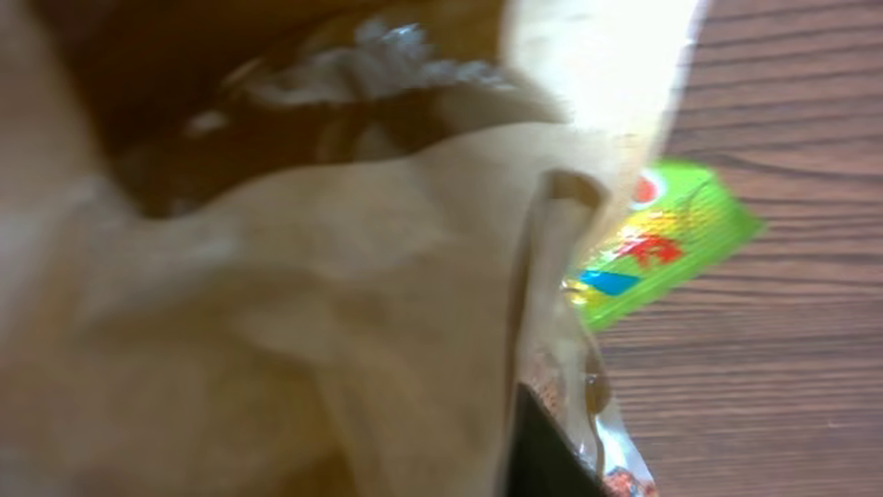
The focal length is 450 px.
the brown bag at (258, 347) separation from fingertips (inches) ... 3
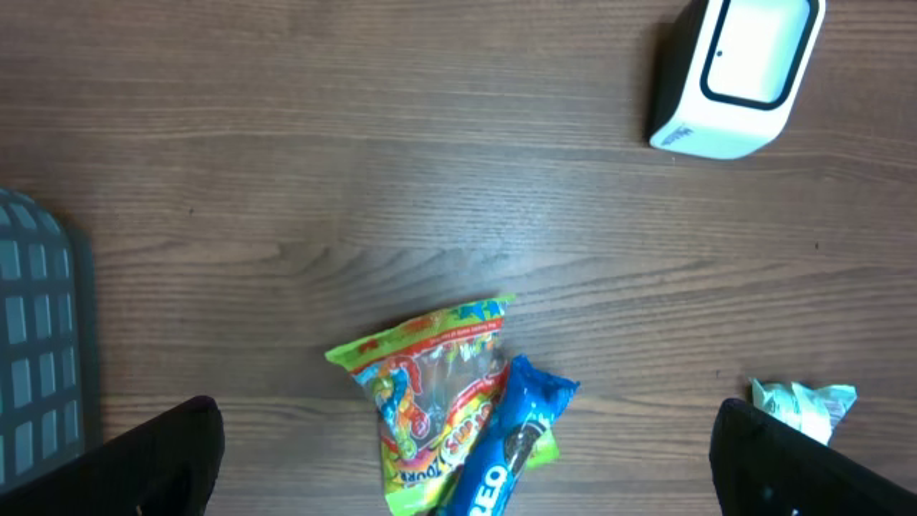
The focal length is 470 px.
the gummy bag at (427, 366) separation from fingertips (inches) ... 9
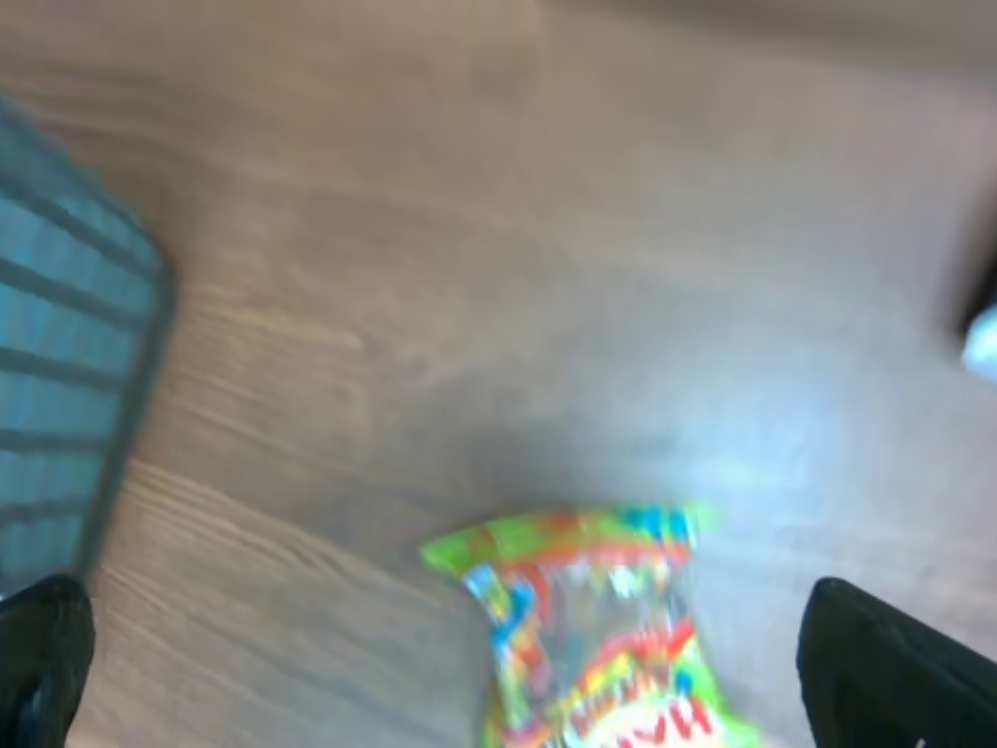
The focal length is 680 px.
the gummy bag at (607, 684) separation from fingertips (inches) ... 11
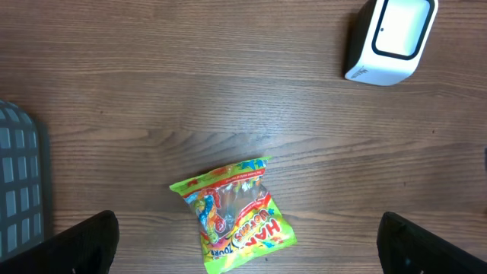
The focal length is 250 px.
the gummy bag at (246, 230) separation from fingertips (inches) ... 11
